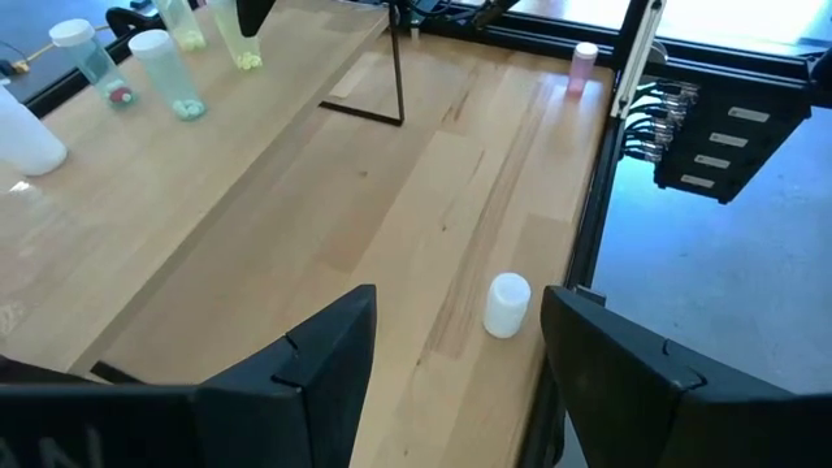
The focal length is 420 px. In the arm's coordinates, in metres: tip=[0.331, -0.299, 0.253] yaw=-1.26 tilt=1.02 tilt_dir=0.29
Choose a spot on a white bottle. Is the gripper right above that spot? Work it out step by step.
White bottle: pixel (33, 150)
Where the gripper would land: below the picture
Error right in the picture: about -0.276 m
Error up in the picture: about 0.174 m
Picture right, in the arm's axes = (cos(yaw), sin(yaw)) = (cos(-1.26), sin(-1.26)) = (0.306, -0.952)
Picture up, in the arm's axes = (-sin(yaw), cos(yaw)) = (0.952, 0.306)
Move = error right * picture right + error up * picture up = -0.276 * (0.306, -0.952) + 0.174 * (0.952, 0.306) = (0.081, 0.316) m
New position = tip + move = (0.331, -0.299) + (0.081, 0.316) = (0.412, 0.017) m
Distance to move = sqrt(0.081^2 + 0.316^2) = 0.326 m
Lined up (within 0.02 m)? 0.326 >= 0.02, so no
